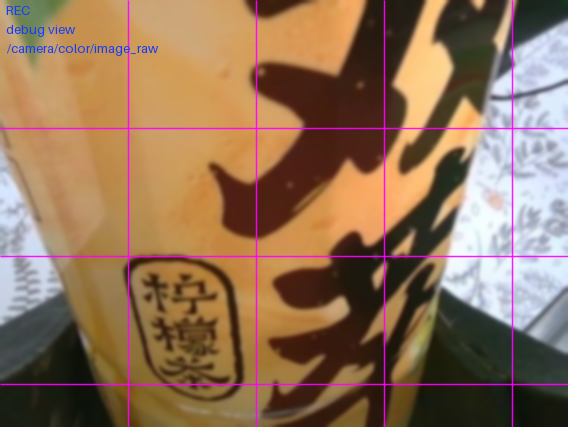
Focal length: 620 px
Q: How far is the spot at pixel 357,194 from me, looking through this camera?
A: 61 mm.
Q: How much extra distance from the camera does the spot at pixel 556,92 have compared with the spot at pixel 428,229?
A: 479 mm.
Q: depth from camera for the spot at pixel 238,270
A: 64 mm.
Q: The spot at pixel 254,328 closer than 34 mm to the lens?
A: No.
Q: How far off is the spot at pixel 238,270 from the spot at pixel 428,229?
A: 23 mm.
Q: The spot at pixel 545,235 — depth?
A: 470 mm.
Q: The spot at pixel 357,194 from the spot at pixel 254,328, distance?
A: 21 mm.
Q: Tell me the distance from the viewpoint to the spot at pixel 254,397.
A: 80 mm.
